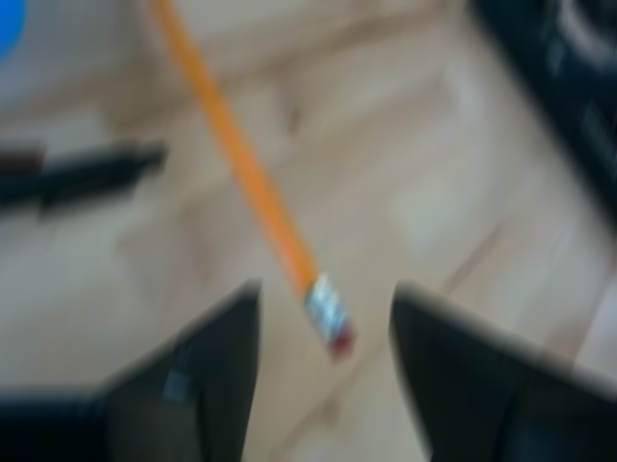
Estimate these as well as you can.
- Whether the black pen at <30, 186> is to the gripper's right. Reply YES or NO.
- NO
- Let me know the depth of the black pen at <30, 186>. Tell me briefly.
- 12.2 cm or so.
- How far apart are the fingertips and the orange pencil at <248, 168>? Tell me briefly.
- approx 7.7 cm
